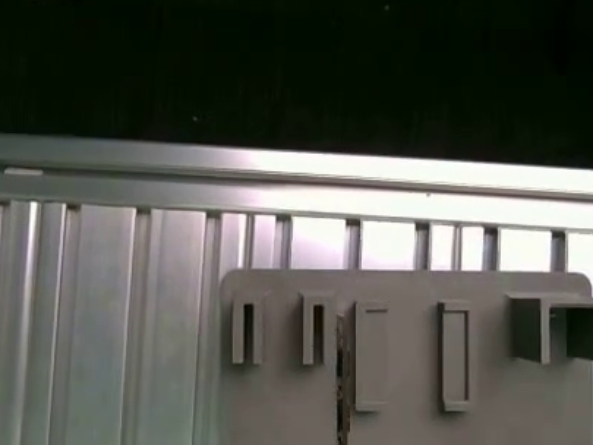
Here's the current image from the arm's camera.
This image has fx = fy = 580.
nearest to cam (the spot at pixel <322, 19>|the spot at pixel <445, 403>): spot at pixel <445, 403>
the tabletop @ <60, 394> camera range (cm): 31.6
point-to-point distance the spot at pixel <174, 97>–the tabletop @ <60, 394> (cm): 90.9
